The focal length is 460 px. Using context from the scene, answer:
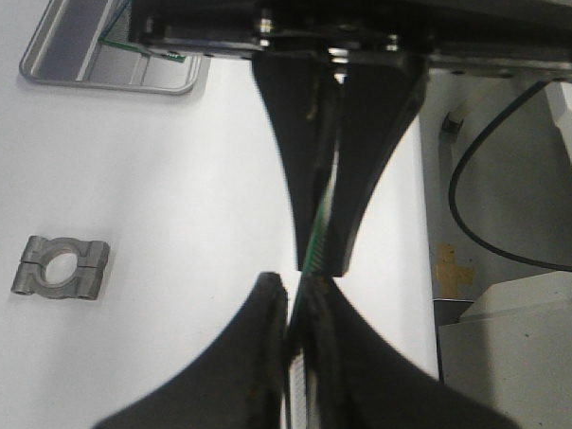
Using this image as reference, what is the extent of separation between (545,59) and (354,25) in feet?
0.186

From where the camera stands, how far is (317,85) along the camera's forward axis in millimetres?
140

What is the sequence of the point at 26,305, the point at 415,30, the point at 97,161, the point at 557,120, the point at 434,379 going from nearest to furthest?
the point at 434,379 → the point at 415,30 → the point at 26,305 → the point at 97,161 → the point at 557,120

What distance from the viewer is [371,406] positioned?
0.063m

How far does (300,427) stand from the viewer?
10.7cm

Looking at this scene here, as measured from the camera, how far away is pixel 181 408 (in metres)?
0.062

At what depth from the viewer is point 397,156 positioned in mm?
354

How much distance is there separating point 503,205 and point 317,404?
49.29 inches

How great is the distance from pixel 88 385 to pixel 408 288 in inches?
8.15

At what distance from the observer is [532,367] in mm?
645

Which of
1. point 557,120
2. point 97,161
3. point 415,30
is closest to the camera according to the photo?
point 415,30

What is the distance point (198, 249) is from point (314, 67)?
208 millimetres

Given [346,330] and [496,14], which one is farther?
[496,14]

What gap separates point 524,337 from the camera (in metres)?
0.669

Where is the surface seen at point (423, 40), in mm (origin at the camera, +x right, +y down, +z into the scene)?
(39, -49, 130)

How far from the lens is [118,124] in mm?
369

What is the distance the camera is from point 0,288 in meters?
0.310

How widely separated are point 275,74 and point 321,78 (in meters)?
0.015

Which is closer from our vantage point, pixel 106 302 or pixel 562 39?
pixel 562 39

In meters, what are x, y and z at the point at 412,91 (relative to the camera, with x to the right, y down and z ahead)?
(0.036, -0.035, 0.132)

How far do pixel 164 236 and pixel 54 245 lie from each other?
0.070 m

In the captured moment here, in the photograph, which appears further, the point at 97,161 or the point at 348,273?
the point at 97,161

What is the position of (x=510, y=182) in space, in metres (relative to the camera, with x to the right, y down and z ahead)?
(0.599, -0.086, 1.236)
